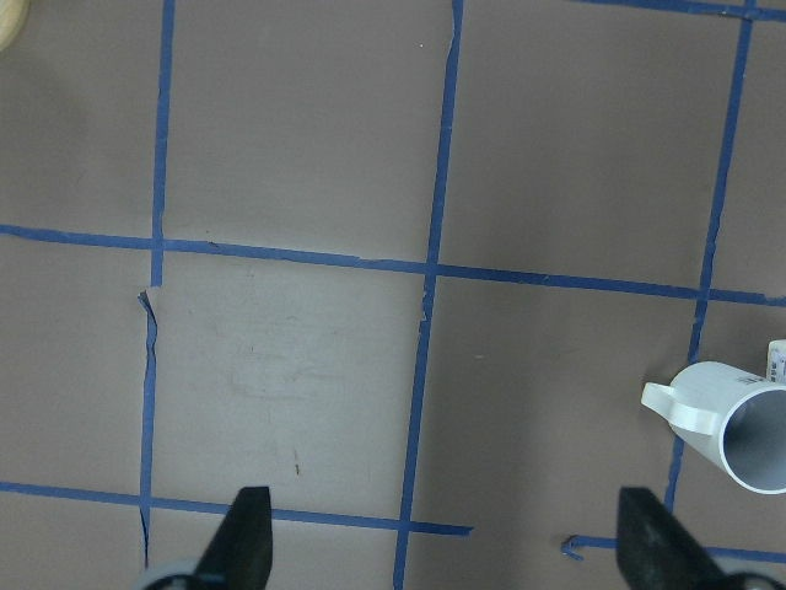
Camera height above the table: 0.495 metres
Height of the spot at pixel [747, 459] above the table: 0.049 metres
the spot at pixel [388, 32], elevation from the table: 0.000 metres
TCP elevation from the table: 0.343 metres
